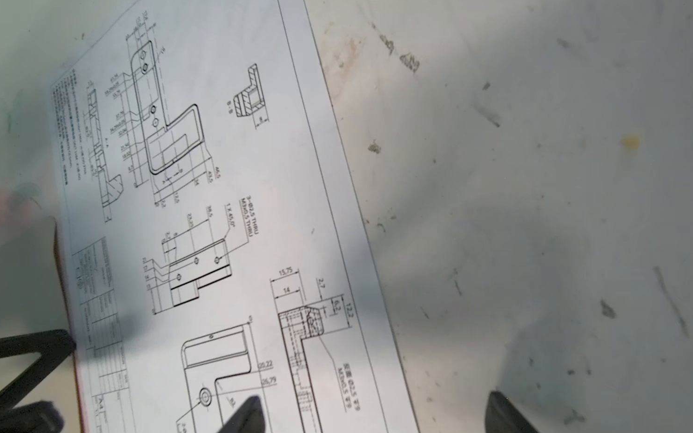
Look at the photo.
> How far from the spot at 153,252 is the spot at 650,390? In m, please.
0.217 m
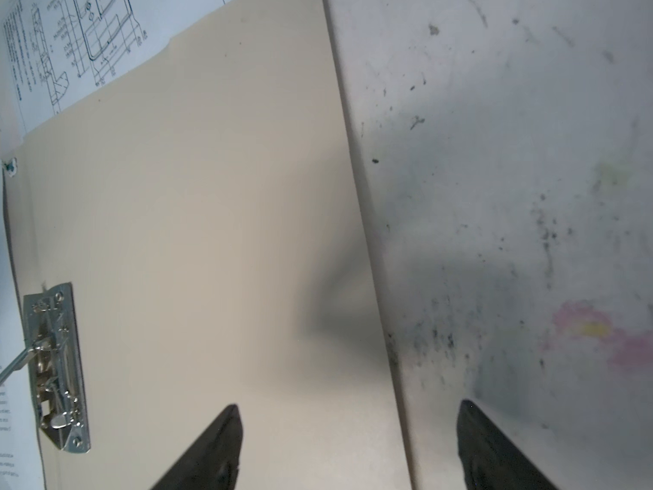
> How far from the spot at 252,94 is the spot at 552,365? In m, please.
0.160 m
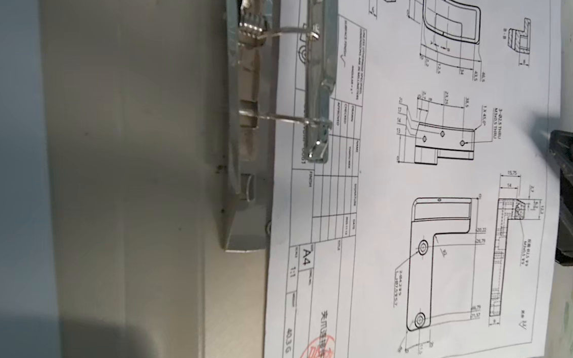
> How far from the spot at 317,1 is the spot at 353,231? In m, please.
0.088 m
